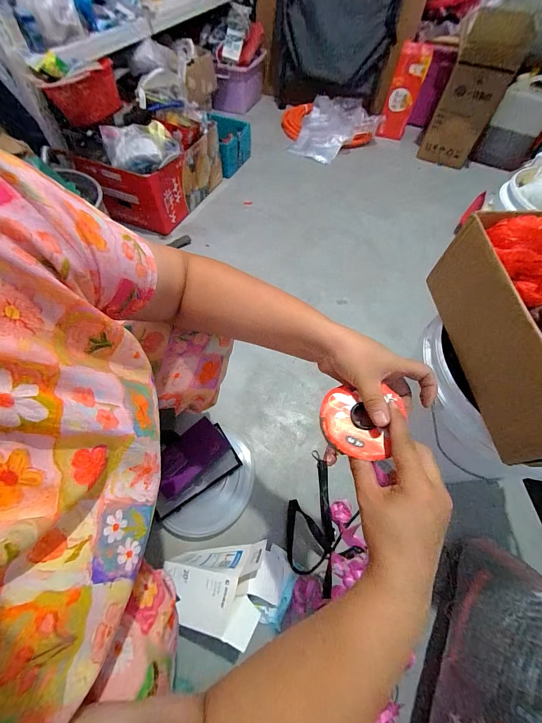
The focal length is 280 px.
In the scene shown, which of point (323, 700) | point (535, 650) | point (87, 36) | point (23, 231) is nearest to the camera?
point (23, 231)

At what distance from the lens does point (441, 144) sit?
1491 mm

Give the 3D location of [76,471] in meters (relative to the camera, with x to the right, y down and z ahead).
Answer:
(-0.141, 0.079, 0.199)

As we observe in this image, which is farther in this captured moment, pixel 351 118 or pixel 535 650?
pixel 351 118

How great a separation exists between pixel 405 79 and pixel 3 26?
5.596 ft

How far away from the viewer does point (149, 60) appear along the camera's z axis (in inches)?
45.47

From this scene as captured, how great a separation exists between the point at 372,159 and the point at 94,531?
6.262 feet

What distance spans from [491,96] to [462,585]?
77.27 inches

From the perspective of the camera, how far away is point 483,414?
0.384 metres

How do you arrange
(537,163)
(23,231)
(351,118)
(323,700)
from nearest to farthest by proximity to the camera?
(23,231)
(323,700)
(537,163)
(351,118)

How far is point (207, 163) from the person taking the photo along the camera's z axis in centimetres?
117.4

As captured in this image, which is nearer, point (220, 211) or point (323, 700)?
point (323, 700)

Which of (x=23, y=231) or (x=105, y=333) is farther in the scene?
(x=105, y=333)

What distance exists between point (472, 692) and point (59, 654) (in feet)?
1.887

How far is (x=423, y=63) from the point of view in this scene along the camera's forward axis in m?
1.396

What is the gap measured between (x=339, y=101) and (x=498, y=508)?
6.864 feet

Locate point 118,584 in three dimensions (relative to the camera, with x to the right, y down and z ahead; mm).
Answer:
(-115, 168, 208)

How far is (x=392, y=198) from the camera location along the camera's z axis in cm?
131.5

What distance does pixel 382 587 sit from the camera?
212 millimetres

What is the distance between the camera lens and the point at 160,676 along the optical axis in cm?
23.8

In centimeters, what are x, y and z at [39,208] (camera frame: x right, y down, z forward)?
(-14.9, -9.8, 17.7)

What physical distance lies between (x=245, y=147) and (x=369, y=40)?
118.2cm

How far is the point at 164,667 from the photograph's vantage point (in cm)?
24.8
